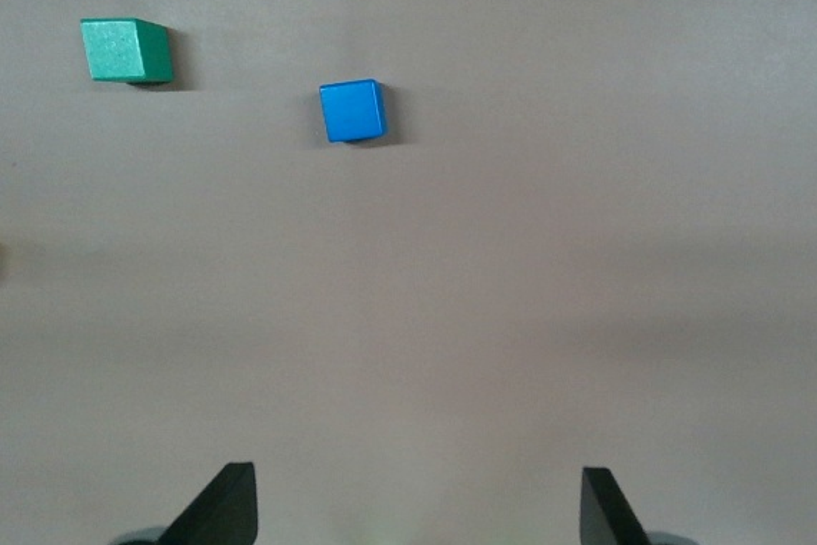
Prompt: How much jaw opening does the blue block at (354, 105) require?
(1) 112mm
(2) 53mm
Response: 2

Prompt: Say the depth of the blue block at (354, 105).
(1) 490mm
(2) 2058mm
(3) 1004mm
(4) 4217mm
Response: 1

